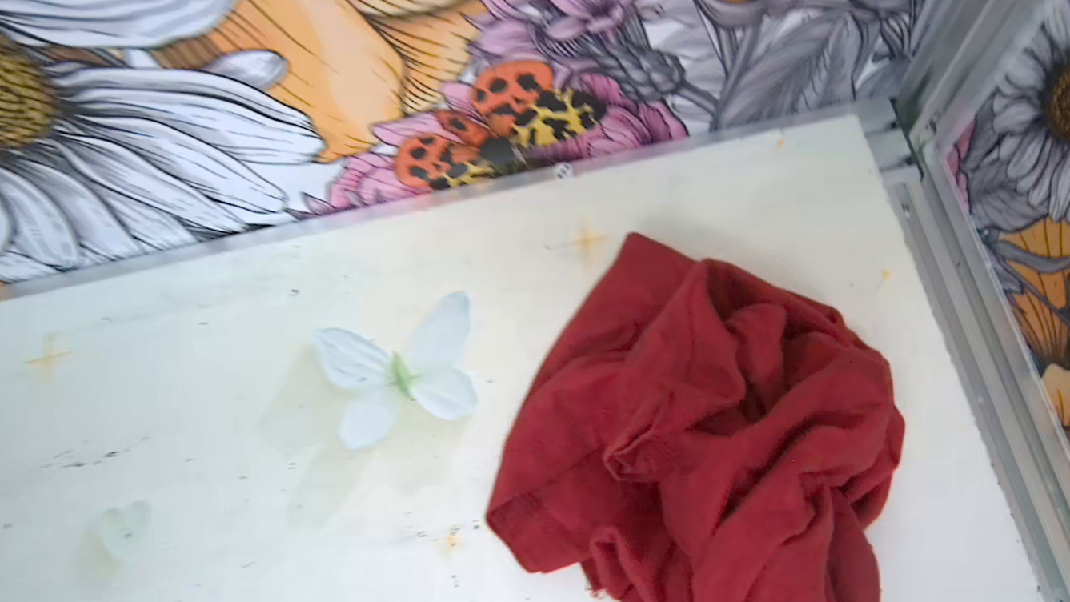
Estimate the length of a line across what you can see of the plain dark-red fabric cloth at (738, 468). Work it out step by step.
Real size ≈ 15.7 cm
Opposite edges: (611, 596), (863, 344)
Apparent size = sqrt((863 - 611)^2 + (596 - 344)^2) = 356 px
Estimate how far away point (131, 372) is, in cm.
36.0
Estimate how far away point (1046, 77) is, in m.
0.31
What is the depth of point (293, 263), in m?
0.38
